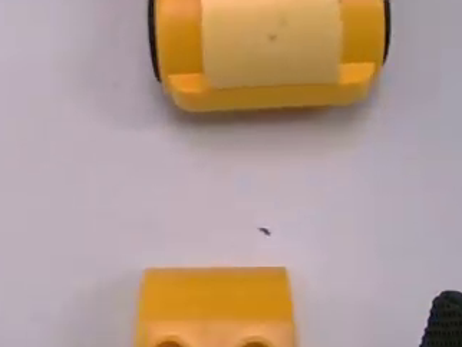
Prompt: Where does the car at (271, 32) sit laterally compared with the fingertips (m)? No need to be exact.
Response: right by 0.03

